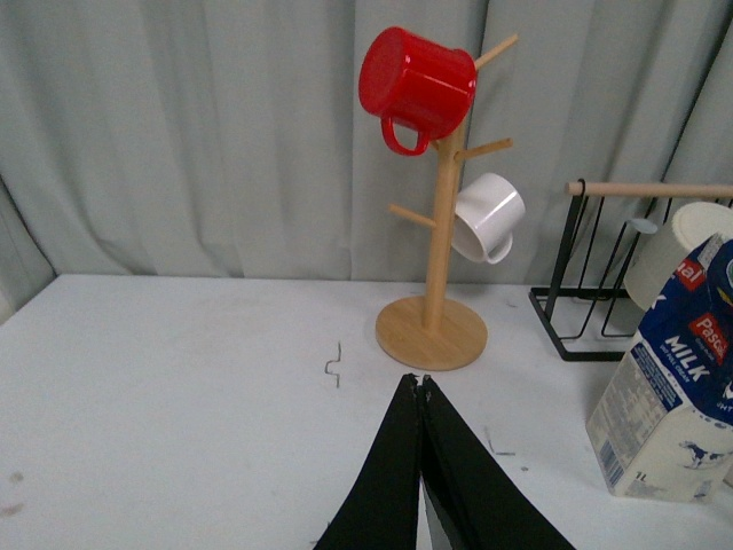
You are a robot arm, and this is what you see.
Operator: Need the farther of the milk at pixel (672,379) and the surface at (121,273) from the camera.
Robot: The surface at (121,273)
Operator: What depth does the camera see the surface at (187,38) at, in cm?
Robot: 43.8 cm
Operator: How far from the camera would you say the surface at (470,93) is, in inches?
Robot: 14.1 in
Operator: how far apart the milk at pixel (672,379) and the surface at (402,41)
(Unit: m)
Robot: 0.306 m
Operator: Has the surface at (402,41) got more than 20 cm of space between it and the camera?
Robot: Yes
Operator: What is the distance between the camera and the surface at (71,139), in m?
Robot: 0.497 m
